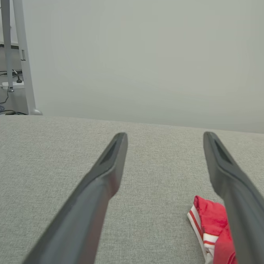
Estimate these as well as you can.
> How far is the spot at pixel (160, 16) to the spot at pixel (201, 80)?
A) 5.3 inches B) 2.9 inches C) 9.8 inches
C) 9.8 inches
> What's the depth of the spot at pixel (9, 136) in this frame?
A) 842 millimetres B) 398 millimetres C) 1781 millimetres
B) 398 millimetres
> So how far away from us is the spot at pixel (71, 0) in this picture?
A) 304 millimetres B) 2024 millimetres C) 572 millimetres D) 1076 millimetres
C) 572 millimetres
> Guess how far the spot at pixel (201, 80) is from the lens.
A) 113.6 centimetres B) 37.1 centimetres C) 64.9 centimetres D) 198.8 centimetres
C) 64.9 centimetres
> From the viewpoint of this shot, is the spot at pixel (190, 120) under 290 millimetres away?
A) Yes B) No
B) No
